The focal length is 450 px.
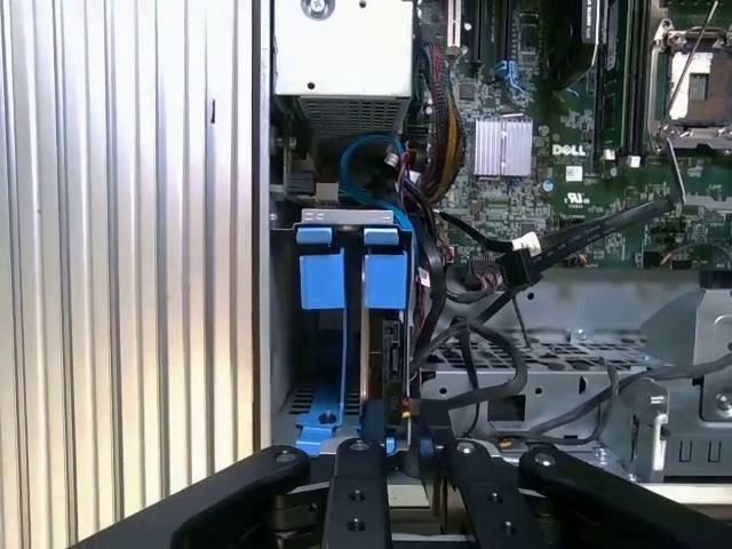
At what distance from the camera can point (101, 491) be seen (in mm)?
379

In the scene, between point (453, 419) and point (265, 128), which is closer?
point (265, 128)

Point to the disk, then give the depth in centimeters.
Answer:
(386, 283), 21.9 centimeters

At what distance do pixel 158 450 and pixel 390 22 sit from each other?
366 mm

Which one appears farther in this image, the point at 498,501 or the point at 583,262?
the point at 583,262

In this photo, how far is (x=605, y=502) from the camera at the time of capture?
3.65 inches

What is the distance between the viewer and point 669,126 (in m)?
0.34

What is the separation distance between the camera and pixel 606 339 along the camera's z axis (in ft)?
1.23

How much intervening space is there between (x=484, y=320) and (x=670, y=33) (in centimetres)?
26.1

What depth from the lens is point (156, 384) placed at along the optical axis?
0.38m

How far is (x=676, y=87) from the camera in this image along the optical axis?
327mm

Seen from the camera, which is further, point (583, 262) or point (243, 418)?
point (243, 418)

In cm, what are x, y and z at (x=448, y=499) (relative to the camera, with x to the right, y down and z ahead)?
(1.9, 5.1, 10.4)

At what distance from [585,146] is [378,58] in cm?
22.2

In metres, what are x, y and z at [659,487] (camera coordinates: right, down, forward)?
(0.147, 0.105, 0.225)

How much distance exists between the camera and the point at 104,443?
0.38 meters

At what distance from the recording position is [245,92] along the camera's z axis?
1.193 feet

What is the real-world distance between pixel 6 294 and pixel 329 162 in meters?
0.30
